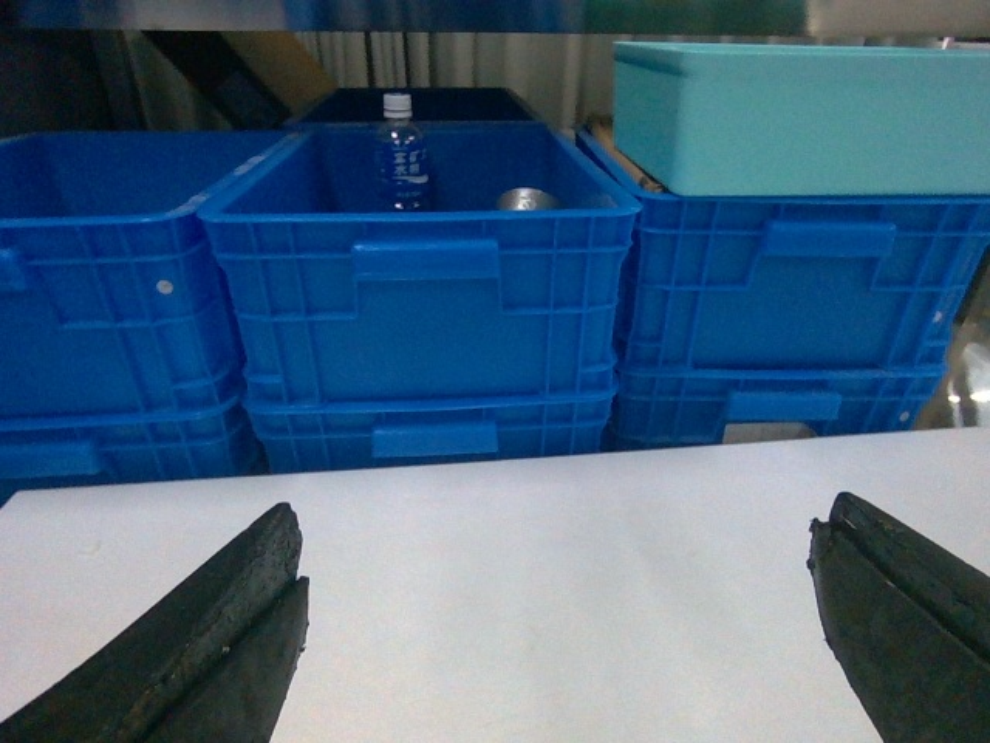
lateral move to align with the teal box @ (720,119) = Right: 0.15 meters.
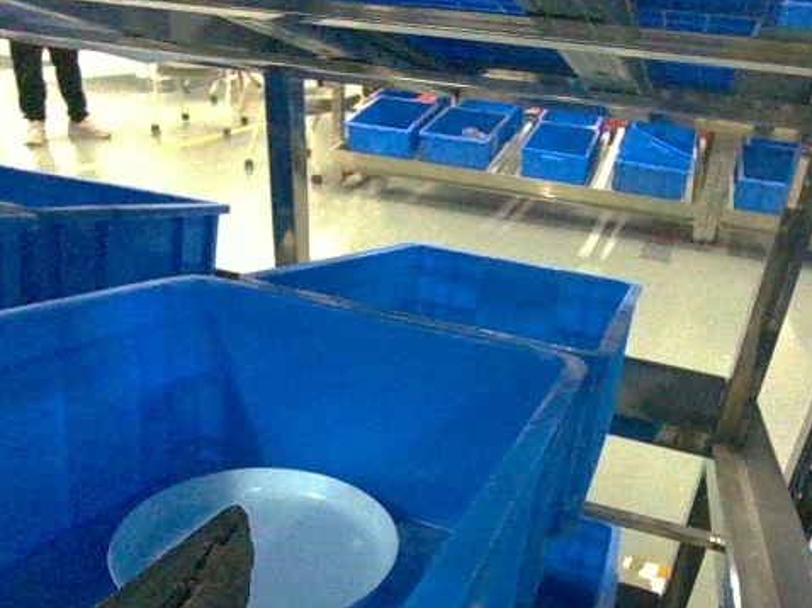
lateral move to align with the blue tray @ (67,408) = Left: 0.28 meters.
